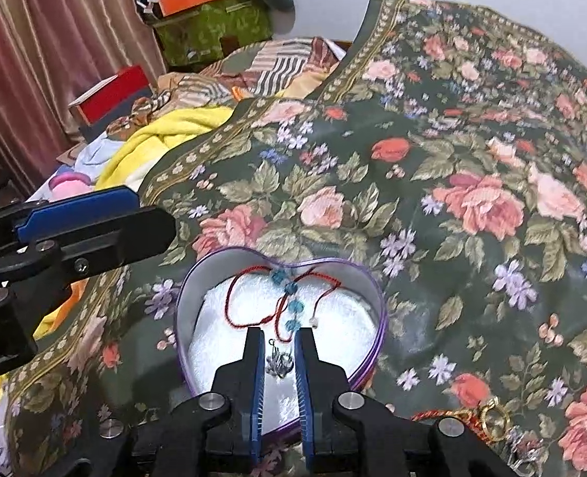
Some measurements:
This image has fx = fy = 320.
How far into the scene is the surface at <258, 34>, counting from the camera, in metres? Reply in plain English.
The surface at <258, 34> appears at a camera distance of 1.437 metres.
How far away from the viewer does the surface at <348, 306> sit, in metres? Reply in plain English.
From the lens, the surface at <348, 306> is about 0.153 metres away.
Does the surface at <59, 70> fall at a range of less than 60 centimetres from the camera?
No.
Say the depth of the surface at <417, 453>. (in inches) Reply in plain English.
Looking through the camera, the surface at <417, 453> is about 2.4 inches away.
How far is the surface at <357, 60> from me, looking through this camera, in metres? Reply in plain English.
The camera is separated from the surface at <357, 60> by 0.484 metres.
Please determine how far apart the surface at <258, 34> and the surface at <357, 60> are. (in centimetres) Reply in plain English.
A string stretched from the surface at <258, 34> to the surface at <357, 60> would measure 125.1 centimetres.
